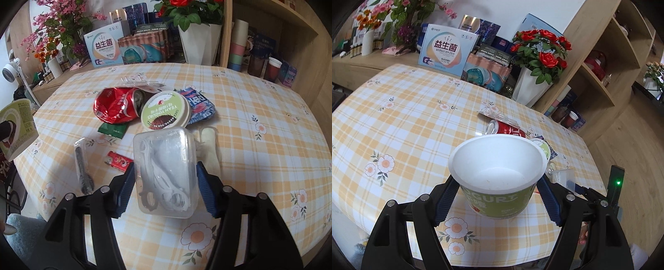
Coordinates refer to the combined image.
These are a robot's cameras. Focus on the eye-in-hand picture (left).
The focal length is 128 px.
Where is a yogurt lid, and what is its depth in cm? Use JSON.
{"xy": [166, 112], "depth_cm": 20.0}
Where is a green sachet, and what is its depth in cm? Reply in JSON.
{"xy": [113, 131], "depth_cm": 22.5}
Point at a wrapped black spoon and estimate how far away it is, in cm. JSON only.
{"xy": [83, 166], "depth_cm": 18.5}
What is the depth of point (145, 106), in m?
0.225
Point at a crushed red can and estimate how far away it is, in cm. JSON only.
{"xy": [118, 106], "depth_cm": 22.5}
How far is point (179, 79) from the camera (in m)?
0.343
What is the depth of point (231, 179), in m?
0.160
